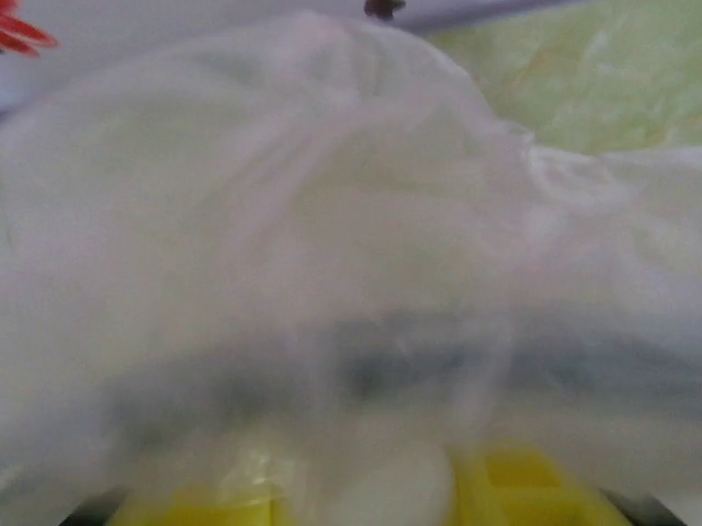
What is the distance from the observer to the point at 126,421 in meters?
0.32

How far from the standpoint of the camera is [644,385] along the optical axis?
0.27 m

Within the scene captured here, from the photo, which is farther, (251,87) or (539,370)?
(251,87)

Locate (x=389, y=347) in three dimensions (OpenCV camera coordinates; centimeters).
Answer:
(2.5, 5.9, 30.1)

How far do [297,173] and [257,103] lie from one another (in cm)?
7.2

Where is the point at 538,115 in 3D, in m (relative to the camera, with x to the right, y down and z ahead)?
(0.136, -0.110, 0.314)

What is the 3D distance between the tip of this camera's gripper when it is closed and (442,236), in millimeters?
228

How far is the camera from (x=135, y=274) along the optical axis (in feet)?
1.16

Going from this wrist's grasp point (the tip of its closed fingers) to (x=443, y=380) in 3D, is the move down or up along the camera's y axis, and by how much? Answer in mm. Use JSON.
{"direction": "down", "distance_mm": 44}

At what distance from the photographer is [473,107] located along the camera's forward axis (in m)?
0.32

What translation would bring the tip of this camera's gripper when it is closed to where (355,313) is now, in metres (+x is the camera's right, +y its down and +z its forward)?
(0.000, 0.000, 0.216)

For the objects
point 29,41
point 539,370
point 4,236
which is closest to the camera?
point 539,370

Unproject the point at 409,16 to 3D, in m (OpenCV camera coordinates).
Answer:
(0.044, -0.197, 0.339)

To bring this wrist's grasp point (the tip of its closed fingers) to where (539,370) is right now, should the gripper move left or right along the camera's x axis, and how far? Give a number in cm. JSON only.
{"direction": "right", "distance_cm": 12.3}

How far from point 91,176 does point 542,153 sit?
37.6 centimetres

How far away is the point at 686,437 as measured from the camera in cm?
26.3

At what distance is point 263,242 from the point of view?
331 mm

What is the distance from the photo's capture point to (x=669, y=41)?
303mm

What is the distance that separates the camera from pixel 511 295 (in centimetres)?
29.5

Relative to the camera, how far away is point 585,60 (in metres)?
0.31

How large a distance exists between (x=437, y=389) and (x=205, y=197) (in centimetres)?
23.4

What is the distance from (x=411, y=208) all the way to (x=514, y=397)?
0.487ft

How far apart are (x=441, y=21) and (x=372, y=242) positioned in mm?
188

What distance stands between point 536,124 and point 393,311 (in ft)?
0.57

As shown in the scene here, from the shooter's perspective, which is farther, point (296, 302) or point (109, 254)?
point (109, 254)

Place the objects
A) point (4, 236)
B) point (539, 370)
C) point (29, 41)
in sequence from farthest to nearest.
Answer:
point (4, 236)
point (29, 41)
point (539, 370)
